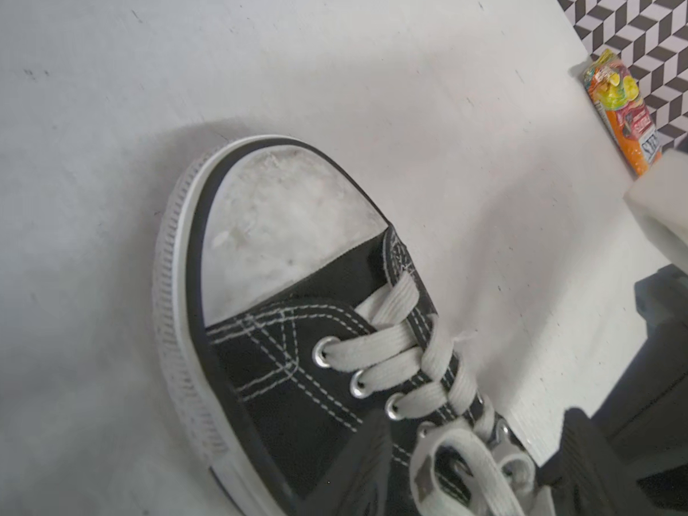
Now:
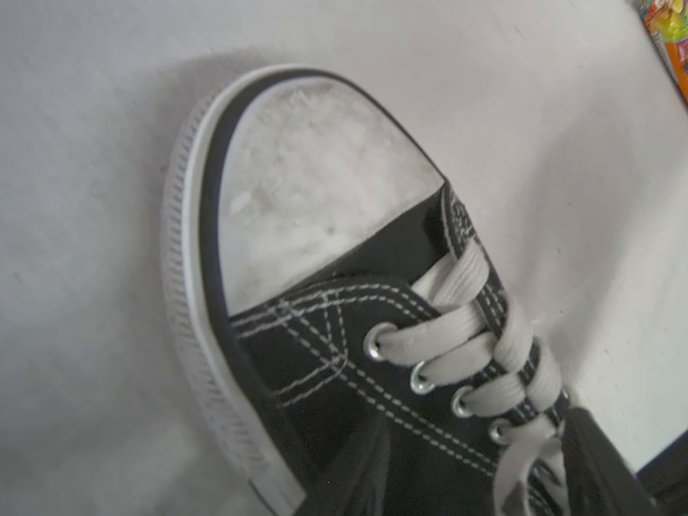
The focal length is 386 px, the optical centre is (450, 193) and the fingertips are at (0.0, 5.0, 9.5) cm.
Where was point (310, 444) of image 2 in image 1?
[263, 434]
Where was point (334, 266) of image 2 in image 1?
[292, 289]
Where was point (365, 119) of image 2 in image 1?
[324, 177]
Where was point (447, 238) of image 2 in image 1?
[385, 270]
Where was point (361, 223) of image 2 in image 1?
[315, 257]
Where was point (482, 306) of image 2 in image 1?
[411, 325]
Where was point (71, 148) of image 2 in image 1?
[84, 196]
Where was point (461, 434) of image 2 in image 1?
[393, 435]
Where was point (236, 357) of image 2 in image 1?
[209, 359]
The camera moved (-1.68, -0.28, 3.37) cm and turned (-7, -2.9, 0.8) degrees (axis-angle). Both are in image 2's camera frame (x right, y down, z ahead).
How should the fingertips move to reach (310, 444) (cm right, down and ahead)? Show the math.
Same point in image 1: (263, 434)
Lens distortion: small
With the camera's turn undone = (263, 434) rotated by (7, 2.9, -0.8) degrees = (300, 371)
Parallax in y = 371 − 444 = -73 px
Pixels from centre = 371 − 193 = 178 px
Depth = (focal length × move down − pixels from centre × move ahead) ÷ parallax = (386 × (-0.28) − 178 × 3.37) ÷ (-73) = (-108.08 − 599.86) ÷ (-73) = -707.94 ÷ (-73) = 9.7 cm
Right of the camera ≈ -3.6 cm
Down from the camera ≈ 5.9 cm
Offset = (right, down, depth) − fingertips = (-3.6, 5.9, 9.7) − (0.0, 5.0, 9.5) = (-3.6, 0.9, 0.2) cm
Between the fingers? maybe
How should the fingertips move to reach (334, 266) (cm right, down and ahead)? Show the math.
Same point in image 1: (292, 289)
Lens distortion: small, but non-square pixels can throw off triangulation
Depth by eye ≈ 10.1 cm
Right of the camera = (x − centre x) × depth ÷ focal length = (334 − 450) × 10.1 ÷ 386 = -3.0 cm
Down from the camera = (y − centre y) × depth ÷ focal length = (266 − 193) × 10.1 ÷ 386 = 1.9 cm
Offset = (right, down, depth) − fingertips = (-3.0, 1.9, 10.1) − (0.0, 5.0, 9.5) = (-3.0, -3.1, 0.6) cm
Between the fingers? no
